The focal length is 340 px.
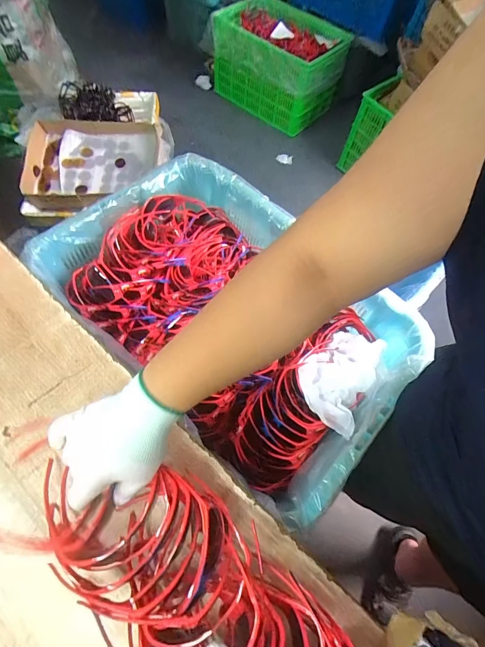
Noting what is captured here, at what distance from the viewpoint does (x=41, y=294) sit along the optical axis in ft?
1.755

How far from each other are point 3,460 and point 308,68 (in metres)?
2.525

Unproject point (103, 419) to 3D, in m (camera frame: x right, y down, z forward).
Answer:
(-0.145, 0.100, 0.350)

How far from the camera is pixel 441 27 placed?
4.703 feet

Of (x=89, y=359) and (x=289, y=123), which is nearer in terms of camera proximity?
(x=89, y=359)

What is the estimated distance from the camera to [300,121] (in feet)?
7.297

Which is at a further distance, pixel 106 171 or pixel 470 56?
pixel 106 171

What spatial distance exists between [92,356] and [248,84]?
2173 millimetres

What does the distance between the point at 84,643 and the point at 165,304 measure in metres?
0.498

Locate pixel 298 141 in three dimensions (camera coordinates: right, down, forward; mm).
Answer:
(367, -1198, 2227)

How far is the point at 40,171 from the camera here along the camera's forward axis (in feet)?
3.583

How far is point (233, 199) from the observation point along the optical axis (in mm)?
786

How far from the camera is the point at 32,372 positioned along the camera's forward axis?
0.481 meters

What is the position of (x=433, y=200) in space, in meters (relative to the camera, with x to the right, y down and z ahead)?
(0.124, -0.079, 0.219)

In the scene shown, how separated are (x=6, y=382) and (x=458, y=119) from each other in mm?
565

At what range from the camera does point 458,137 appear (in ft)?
0.633

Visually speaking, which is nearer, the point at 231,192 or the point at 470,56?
the point at 470,56

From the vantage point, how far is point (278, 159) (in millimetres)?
2042

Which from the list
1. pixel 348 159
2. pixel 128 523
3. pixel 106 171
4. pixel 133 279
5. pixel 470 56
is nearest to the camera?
pixel 470 56

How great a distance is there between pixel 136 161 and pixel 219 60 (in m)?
1.473

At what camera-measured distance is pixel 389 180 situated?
9.22 inches

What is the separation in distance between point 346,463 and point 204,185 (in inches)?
24.94

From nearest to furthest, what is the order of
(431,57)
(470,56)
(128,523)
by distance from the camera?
(470,56) → (128,523) → (431,57)
